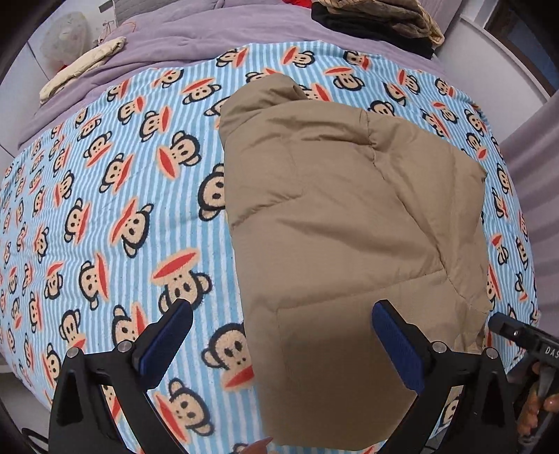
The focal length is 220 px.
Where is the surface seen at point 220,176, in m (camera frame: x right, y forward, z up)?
(-0.069, 0.229, 0.070)

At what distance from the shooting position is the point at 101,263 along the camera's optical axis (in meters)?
0.193

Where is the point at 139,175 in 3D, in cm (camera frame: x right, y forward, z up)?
(-18.2, 22.4, 8.0)

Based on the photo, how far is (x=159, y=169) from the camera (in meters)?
0.228

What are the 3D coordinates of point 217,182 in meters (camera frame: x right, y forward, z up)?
(-0.071, 0.227, 0.062)

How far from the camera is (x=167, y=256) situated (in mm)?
202

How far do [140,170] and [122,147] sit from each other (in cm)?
7.2

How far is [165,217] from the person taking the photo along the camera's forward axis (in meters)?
0.215

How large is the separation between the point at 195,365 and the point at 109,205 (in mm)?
223

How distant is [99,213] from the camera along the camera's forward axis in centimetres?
20.9

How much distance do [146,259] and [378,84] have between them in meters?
0.445

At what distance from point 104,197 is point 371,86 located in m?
0.452

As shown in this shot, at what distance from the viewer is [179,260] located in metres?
0.203

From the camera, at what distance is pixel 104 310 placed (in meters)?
0.179

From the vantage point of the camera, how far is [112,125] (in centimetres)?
24.5

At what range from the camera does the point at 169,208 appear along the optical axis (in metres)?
0.217
